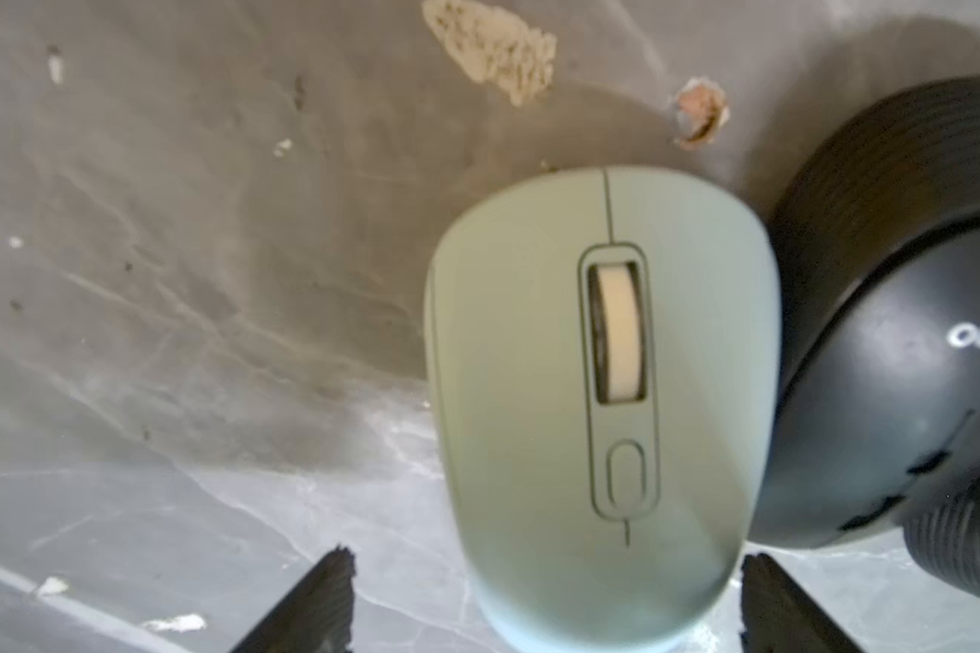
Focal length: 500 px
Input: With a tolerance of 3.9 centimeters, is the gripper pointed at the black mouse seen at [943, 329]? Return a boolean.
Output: False
